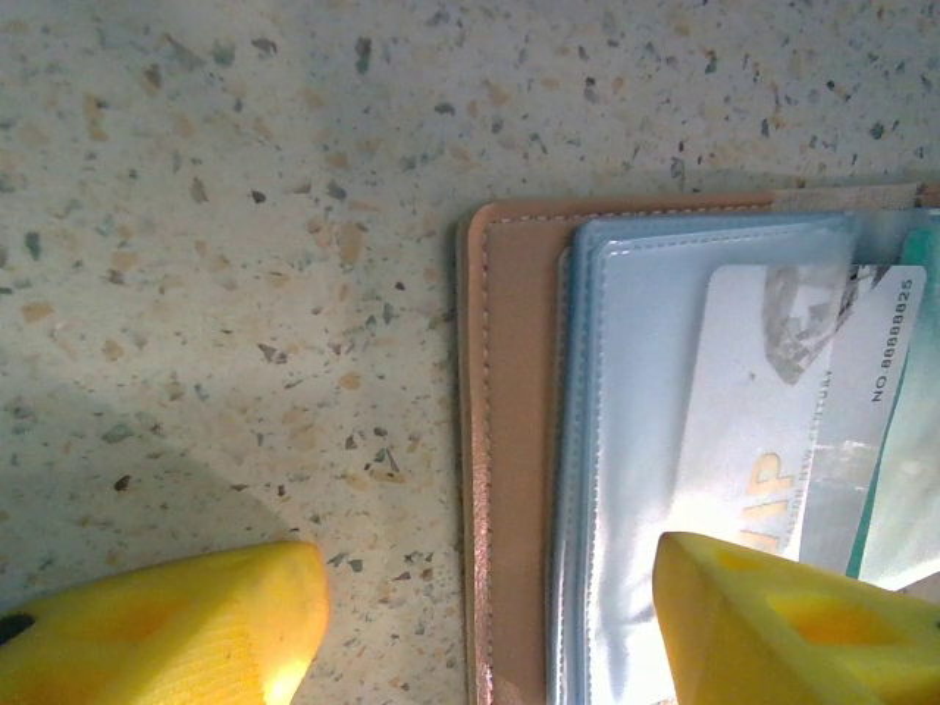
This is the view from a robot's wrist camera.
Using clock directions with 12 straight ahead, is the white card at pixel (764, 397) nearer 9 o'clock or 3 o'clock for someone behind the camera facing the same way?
3 o'clock.
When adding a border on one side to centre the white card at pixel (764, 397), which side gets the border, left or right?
Right.
